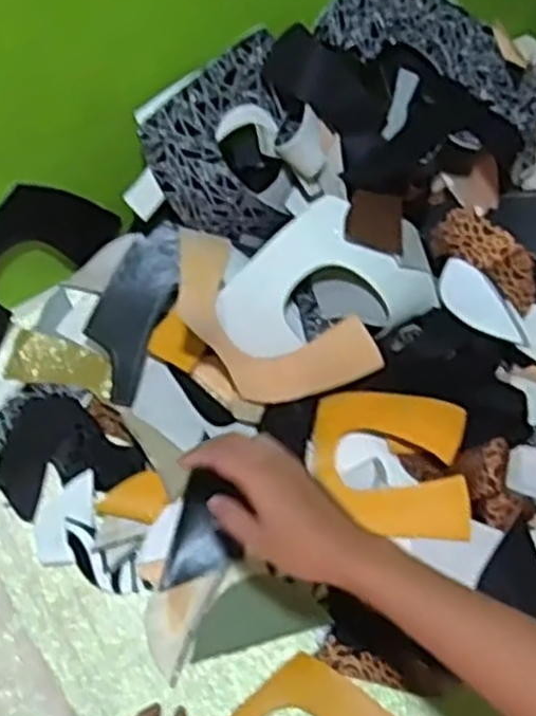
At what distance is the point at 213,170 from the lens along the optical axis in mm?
701

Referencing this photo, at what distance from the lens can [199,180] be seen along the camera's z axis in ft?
2.310

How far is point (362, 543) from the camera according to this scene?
0.528 m

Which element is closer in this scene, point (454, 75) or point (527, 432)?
point (527, 432)

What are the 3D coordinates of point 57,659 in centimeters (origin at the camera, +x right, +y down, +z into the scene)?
(-16.7, 23.9, 64.2)

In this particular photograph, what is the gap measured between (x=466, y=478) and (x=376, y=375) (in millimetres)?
110

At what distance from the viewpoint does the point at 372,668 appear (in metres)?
0.641

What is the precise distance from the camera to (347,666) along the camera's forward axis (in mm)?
643

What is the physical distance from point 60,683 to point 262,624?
0.540 ft

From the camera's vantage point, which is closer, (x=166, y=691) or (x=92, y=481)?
(x=166, y=691)

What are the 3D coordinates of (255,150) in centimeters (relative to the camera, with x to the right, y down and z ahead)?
(-1.2, -18.1, 72.8)

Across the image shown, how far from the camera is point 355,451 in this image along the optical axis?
725 millimetres

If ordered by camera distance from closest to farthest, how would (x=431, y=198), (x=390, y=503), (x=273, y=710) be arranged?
(x=273, y=710)
(x=390, y=503)
(x=431, y=198)

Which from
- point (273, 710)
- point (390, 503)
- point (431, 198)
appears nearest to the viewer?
point (273, 710)

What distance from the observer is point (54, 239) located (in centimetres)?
74.9

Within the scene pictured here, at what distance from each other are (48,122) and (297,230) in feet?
0.756

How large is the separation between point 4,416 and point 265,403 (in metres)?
0.238

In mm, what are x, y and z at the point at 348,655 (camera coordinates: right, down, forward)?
(62, 233, 646)

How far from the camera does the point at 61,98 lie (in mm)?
693

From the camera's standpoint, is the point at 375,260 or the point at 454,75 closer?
the point at 375,260

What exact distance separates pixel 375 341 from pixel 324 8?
11.44 inches

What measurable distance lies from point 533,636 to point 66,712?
366mm

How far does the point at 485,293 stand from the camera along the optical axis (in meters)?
0.722
